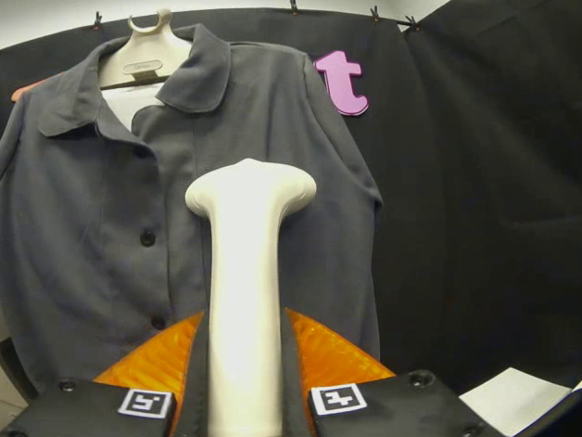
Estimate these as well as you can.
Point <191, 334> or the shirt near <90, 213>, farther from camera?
the shirt near <90, 213>
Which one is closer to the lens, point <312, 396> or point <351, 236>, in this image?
point <312, 396>
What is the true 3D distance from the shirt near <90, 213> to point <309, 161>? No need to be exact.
23 cm
